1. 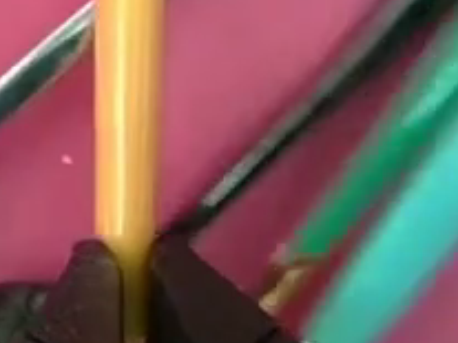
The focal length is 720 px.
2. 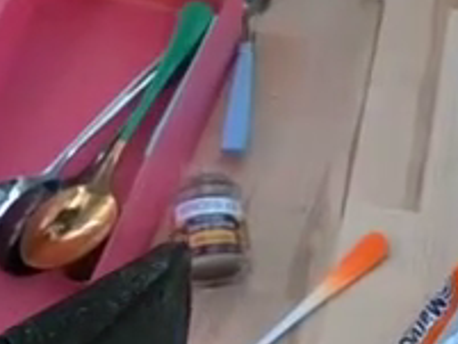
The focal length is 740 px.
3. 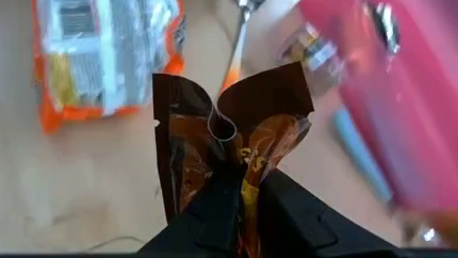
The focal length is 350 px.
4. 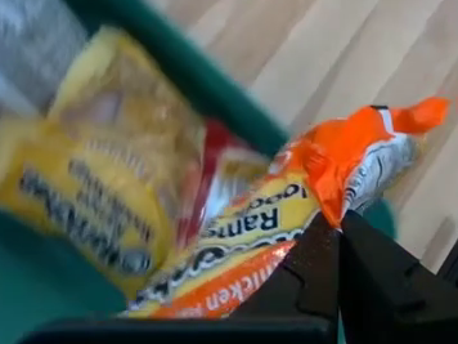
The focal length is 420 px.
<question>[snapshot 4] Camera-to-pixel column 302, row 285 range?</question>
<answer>Roughly 6.6 centimeters from the viewpoint.</answer>
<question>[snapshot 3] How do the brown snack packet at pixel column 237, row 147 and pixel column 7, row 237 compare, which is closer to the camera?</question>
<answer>The brown snack packet at pixel column 237, row 147, I think.</answer>
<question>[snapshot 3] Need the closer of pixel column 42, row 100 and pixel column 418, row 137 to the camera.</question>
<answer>Pretty sure it's pixel column 42, row 100.</answer>
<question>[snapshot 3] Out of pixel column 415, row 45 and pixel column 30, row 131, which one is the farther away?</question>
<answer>I think pixel column 415, row 45.</answer>
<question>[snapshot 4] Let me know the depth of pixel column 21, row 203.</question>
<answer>Roughly 23.3 centimeters from the viewpoint.</answer>
